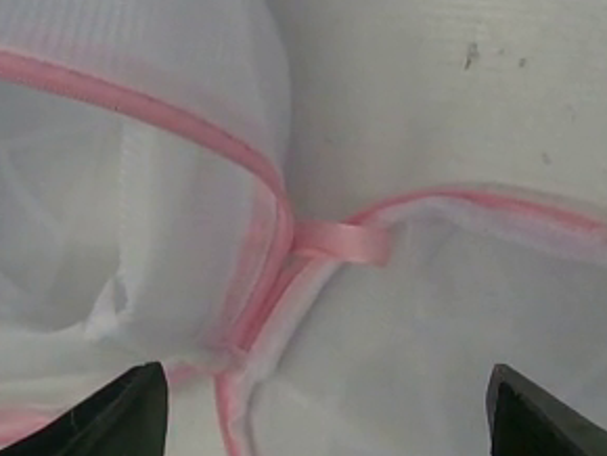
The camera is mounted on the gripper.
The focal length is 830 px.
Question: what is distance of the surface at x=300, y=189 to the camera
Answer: 26.0 cm.

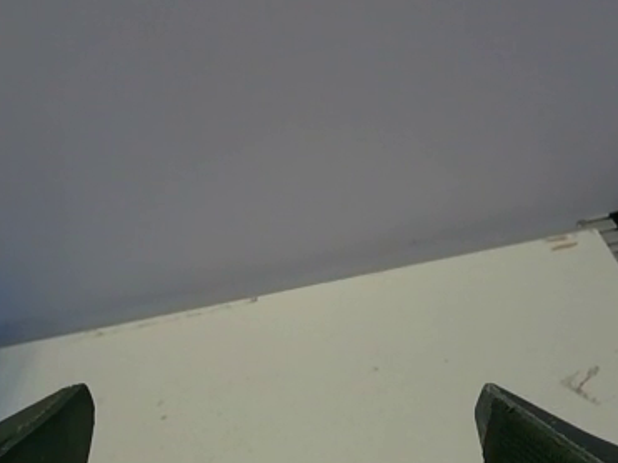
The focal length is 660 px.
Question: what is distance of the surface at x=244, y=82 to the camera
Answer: 78.7 cm.

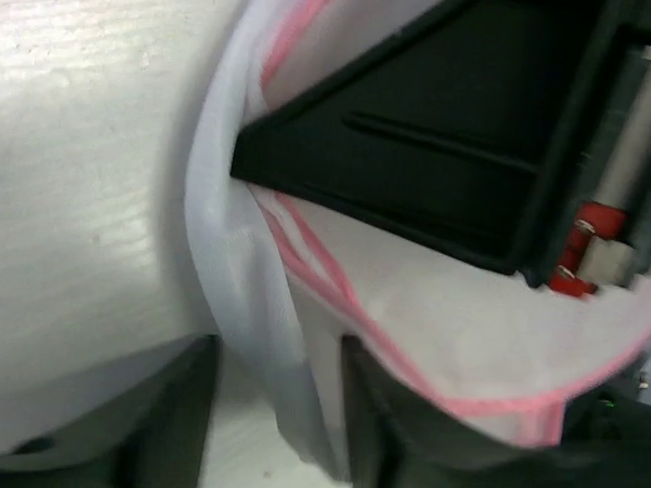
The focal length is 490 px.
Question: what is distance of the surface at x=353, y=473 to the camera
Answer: 12.1 cm.

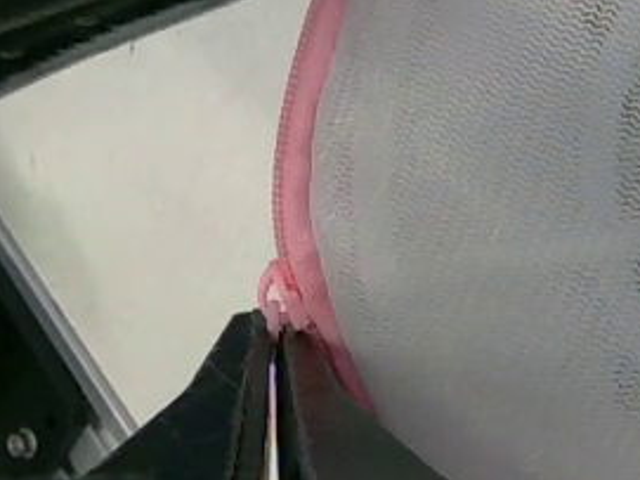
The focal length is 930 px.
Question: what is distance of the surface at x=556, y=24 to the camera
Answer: 11.6 cm.

